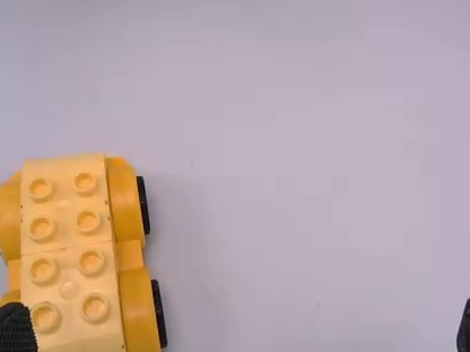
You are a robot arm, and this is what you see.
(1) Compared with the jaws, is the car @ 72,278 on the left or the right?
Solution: Left, as far as I can tell.
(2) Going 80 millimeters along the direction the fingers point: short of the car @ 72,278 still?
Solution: No.
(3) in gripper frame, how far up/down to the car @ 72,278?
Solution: Shift 30 millimeters down.
